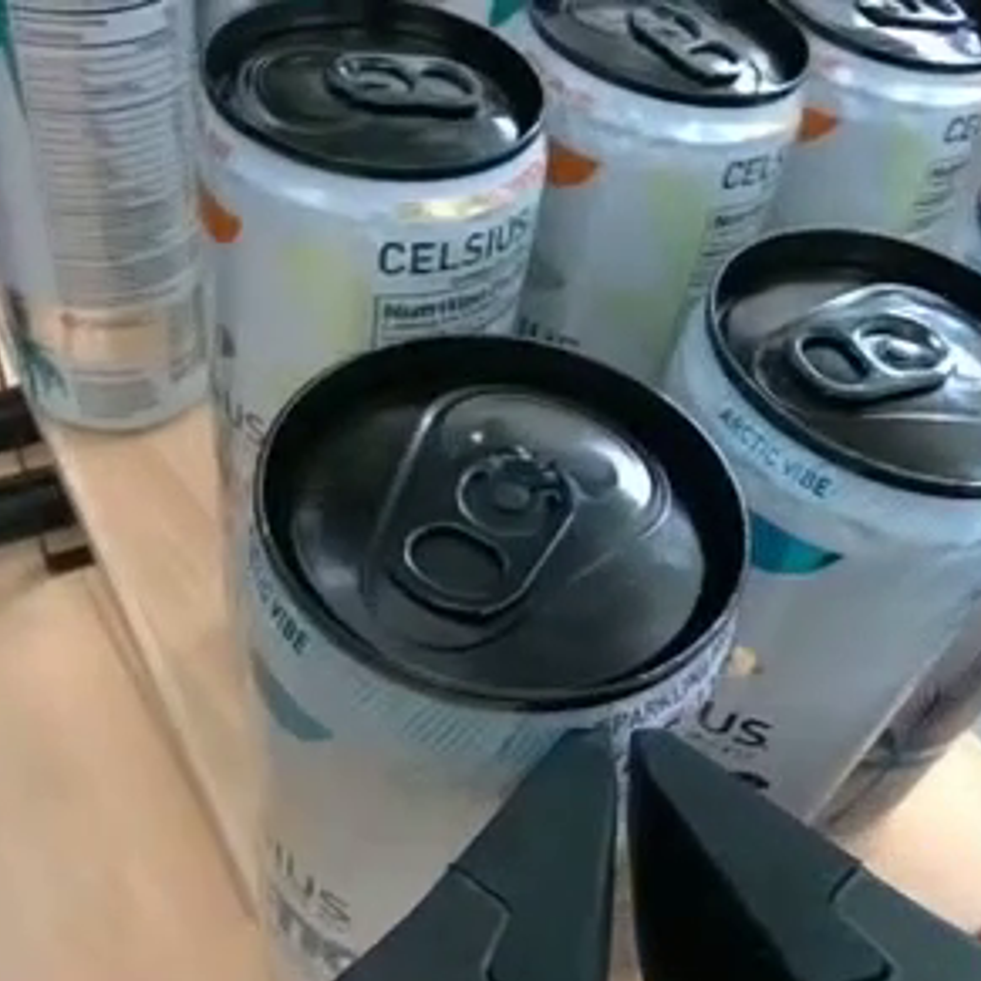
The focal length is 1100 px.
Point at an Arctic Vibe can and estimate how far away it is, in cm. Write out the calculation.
Location: (881, 385)
Edge pixels: (669, 382), (969, 605)
Size in pixels = √((969 − 669)² + (605 − 382)²) = 374 px
True size ≈ 5.1 cm
Depth = focal length × true size / size in pixels = 1100 × 5.1 / 374 = 15.0 cm
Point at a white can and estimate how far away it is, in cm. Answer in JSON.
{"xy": [62, 69], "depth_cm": 23.7}
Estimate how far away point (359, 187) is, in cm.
15.9
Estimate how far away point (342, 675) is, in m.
0.111
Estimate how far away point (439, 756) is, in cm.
11.4
